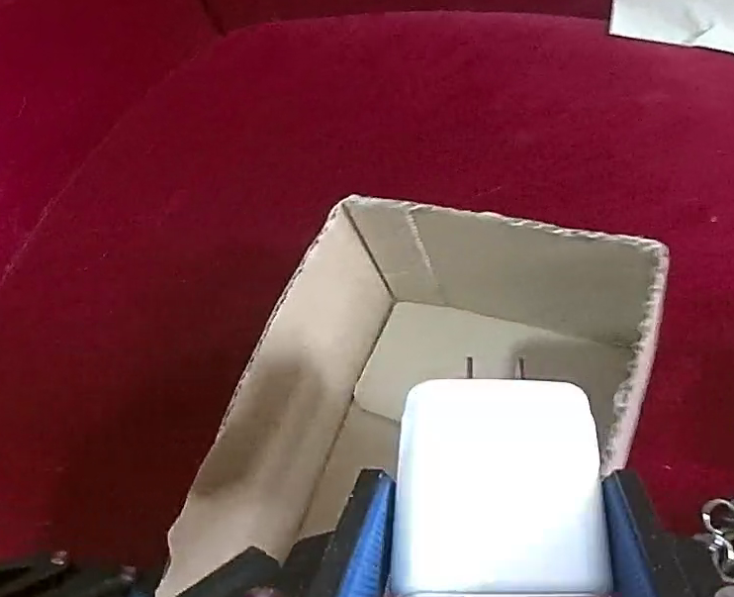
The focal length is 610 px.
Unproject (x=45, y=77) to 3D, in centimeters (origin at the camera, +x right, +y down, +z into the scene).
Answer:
(-27.2, -17.7, 42.7)

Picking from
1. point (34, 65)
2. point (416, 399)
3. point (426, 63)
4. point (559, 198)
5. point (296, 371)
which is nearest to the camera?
point (416, 399)

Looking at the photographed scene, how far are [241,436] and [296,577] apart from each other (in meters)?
0.11

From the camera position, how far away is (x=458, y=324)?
0.25 metres

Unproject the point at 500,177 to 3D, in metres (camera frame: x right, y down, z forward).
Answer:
(0.065, -0.061, 0.295)

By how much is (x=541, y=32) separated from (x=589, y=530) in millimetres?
343

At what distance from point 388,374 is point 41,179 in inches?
14.38

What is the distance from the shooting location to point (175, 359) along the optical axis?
0.30m

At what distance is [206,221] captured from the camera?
0.35 m

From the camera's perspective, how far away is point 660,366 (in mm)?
216

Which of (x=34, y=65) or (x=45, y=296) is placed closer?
(x=45, y=296)

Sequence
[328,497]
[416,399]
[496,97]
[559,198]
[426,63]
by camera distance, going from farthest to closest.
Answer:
[426,63] > [496,97] > [559,198] > [328,497] > [416,399]

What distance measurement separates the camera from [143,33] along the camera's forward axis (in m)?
0.49

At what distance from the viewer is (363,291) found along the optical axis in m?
0.24

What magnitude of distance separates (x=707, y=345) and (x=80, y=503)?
305 mm

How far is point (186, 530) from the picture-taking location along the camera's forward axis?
173mm

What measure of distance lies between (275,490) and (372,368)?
6.9 cm

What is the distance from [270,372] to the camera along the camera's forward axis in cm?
20.0

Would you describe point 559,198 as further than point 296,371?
Yes

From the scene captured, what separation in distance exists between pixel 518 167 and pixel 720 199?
10.1cm

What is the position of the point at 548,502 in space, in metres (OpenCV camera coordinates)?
(0.033, 0.039, 0.106)

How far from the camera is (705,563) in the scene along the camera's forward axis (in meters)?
0.07

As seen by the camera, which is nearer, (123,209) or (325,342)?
(325,342)
